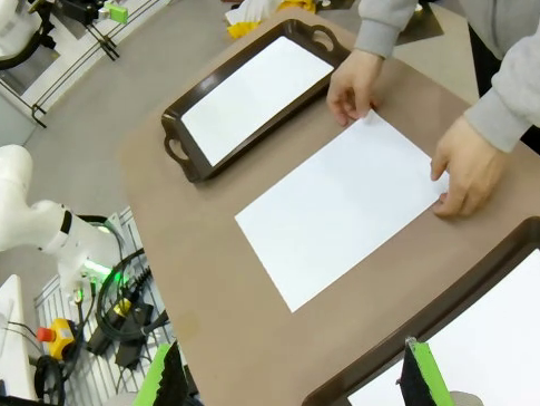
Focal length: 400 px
Could you check if the surface at x=234, y=208 is closer to the camera than 1300 millimeters?

yes

The surface at x=56, y=190 and the surface at x=129, y=330: which is further from the camera?

the surface at x=56, y=190

How far away does the surface at x=316, y=86 sit from the point where this was shot? No need to be exact.

709 millimeters

Does the camera see the surface at x=502, y=104 at a greater distance than the surface at x=49, y=40?

no

